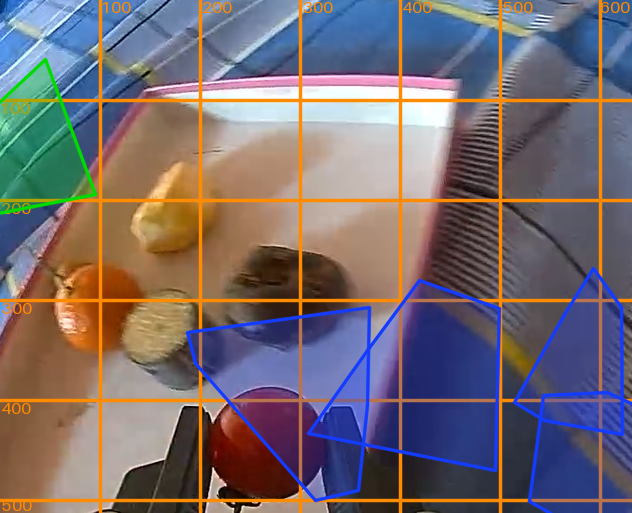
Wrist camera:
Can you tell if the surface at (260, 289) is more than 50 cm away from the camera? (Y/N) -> N.
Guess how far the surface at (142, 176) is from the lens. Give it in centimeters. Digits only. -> 30.0
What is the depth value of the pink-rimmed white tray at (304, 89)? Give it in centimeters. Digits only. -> 26.8
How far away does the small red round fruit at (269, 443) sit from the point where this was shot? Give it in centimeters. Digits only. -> 10.8
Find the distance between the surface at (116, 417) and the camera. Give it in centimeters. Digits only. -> 22.2
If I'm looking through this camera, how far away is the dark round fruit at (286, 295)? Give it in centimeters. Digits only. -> 19.4
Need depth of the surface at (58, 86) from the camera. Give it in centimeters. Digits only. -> 39.0
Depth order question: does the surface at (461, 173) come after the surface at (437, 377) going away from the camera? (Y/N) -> Y.
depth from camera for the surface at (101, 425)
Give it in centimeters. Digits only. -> 22.2
